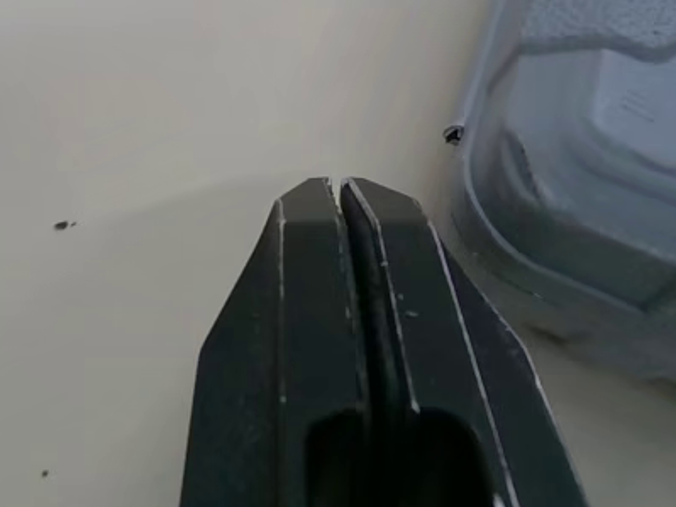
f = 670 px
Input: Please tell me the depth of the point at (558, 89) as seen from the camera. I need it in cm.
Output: Estimated at 7.6 cm.
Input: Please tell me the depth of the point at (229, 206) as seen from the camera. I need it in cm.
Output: Estimated at 11.5 cm.
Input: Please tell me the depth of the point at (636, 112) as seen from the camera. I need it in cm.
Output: Estimated at 7.2 cm.
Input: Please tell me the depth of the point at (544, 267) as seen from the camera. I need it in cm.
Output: Estimated at 8.2 cm.
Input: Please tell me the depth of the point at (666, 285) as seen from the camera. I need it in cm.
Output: Estimated at 7.5 cm.
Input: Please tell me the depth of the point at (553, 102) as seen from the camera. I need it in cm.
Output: Estimated at 7.6 cm.
